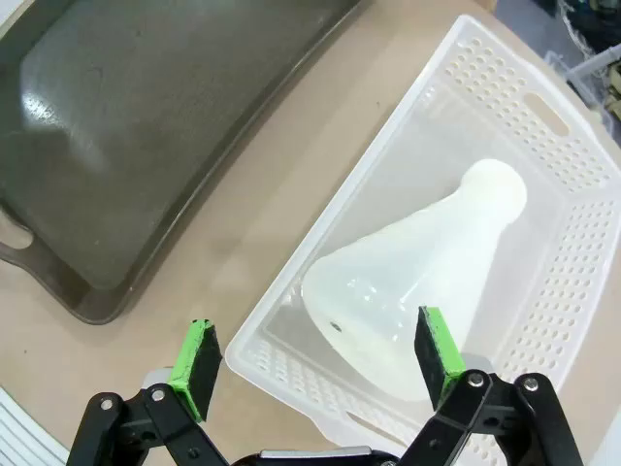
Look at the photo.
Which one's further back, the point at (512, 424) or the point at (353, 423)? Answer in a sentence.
The point at (353, 423), it's more distant.
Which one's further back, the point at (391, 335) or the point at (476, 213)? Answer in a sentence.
The point at (476, 213), it's more distant.
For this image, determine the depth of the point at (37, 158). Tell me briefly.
Looks like 225 millimeters.
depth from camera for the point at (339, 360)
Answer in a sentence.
Its depth is about 251 millimeters.
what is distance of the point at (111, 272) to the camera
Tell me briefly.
Roughly 230 millimeters from the viewpoint.
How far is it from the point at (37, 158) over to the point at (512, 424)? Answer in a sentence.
The distance is about 348 millimeters.
